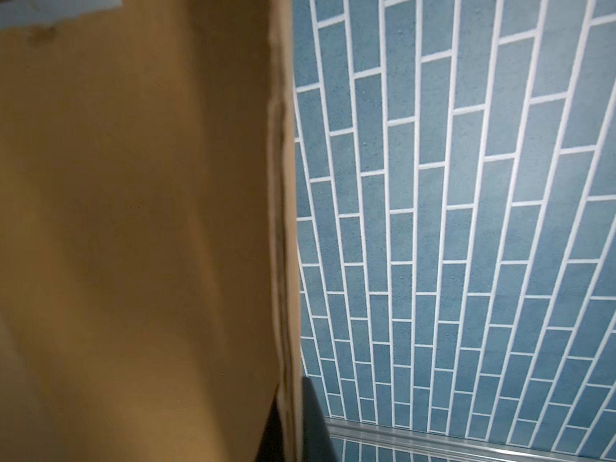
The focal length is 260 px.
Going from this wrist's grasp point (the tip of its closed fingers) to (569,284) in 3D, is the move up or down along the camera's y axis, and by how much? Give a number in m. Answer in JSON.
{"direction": "down", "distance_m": 0.024}

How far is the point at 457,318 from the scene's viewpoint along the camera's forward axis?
1.639ft

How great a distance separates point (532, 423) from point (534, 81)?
2.101 ft

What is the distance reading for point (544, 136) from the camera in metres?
0.358

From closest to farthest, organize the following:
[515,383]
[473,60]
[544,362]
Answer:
[473,60] → [544,362] → [515,383]

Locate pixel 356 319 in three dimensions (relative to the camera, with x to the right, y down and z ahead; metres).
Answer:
(0.100, 0.175, 0.549)

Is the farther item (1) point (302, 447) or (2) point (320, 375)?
(2) point (320, 375)

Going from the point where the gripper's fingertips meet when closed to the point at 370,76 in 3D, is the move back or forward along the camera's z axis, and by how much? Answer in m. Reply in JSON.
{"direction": "forward", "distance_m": 0.274}

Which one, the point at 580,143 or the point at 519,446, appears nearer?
the point at 580,143

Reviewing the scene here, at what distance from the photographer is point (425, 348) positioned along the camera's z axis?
1.789ft

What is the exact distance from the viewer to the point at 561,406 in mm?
539

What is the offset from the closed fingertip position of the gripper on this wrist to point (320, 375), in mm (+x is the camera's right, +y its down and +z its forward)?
(37, 290, 560)

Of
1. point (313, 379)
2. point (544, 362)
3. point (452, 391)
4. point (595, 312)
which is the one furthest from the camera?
point (313, 379)

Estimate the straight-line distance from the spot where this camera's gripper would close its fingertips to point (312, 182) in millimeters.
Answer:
375

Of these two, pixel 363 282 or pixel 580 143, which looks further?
pixel 363 282

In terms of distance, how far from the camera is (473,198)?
40.5 cm

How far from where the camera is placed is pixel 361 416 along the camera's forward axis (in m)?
0.689

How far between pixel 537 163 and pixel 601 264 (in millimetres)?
185

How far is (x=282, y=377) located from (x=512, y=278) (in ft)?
1.664

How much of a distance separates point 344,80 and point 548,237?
1.198 feet

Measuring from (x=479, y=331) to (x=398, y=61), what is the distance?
17.95 inches

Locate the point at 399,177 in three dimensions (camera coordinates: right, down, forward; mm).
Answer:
(138, -75, 413)

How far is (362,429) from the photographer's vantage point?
0.694 meters

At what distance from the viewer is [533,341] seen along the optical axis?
1.600ft

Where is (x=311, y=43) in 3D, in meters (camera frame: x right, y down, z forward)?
(0.003, -0.236, 0.363)

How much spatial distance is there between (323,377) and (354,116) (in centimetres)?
57.0

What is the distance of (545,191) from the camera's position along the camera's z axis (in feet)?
1.258
